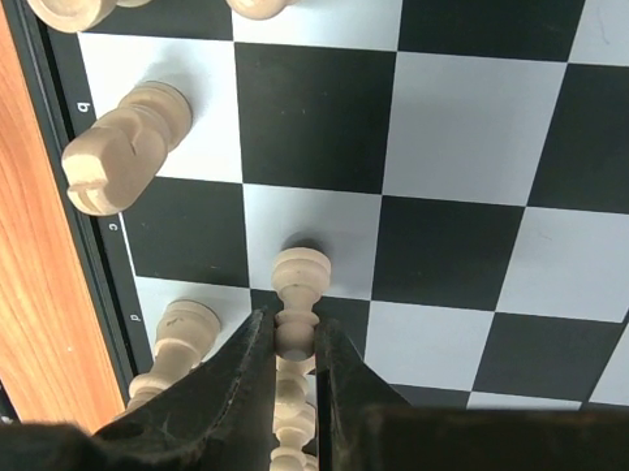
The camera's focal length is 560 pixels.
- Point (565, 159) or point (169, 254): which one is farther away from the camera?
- Point (169, 254), I'd say.
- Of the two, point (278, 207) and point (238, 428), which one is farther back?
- Point (278, 207) is deeper.
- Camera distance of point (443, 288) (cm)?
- Around 15.6 cm.
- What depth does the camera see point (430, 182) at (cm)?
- Its depth is about 13.7 cm.
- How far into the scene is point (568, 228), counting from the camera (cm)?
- Its depth is about 14.0 cm.
